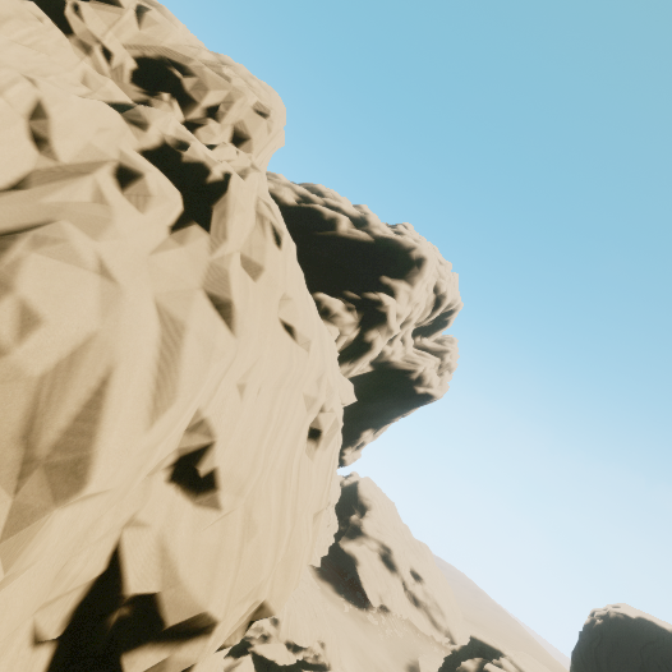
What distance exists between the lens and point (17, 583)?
5.90 m

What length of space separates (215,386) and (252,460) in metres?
2.73

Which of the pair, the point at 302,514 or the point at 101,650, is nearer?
the point at 101,650

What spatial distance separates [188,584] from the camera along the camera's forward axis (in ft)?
29.1

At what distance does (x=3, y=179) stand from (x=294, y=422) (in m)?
9.03

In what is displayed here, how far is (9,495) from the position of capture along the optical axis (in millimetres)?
5355

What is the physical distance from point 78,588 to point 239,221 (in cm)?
887

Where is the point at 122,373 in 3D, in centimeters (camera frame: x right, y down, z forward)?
(-353, 60, 687)

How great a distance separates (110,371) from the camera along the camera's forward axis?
6.81 meters

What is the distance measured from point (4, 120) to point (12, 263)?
4175 mm

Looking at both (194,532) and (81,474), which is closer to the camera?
(81,474)

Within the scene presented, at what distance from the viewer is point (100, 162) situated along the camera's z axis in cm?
977

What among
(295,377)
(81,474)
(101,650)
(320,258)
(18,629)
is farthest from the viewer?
(320,258)

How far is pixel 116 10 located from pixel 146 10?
189cm

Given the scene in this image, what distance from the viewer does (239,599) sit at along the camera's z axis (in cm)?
993

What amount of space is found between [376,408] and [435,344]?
33.0ft

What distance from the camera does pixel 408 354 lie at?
40.4 metres

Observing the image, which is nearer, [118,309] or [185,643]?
[118,309]

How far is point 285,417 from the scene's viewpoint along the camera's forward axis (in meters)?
12.0

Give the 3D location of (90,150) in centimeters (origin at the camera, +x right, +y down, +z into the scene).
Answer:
(-595, -453, 970)

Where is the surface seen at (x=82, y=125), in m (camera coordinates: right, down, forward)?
(-6.28, -5.24, 9.90)

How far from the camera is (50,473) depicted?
5.67 metres

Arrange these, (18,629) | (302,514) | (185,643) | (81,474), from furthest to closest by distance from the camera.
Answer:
1. (302,514)
2. (185,643)
3. (18,629)
4. (81,474)
